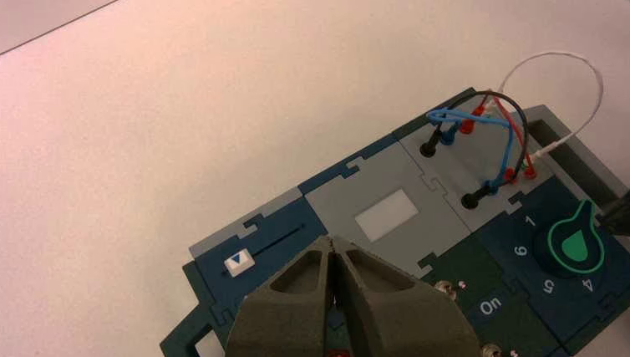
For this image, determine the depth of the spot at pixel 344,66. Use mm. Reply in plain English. Measured from the camera, the spot at pixel 344,66 is 457 millimetres away.
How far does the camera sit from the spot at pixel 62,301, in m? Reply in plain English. In camera coordinates, the spot at pixel 62,301 has a depth of 0.332 metres.
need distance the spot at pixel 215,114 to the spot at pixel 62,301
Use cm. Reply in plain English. A string stretched from the spot at pixel 215,114 to the spot at pixel 62,301 would measure 24.5 centimetres.
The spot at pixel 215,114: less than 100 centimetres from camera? yes
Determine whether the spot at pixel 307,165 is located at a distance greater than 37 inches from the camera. no
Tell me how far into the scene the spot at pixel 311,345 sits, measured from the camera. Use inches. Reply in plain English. The z-distance from the camera to the spot at pixel 311,345 is 2.7 inches.
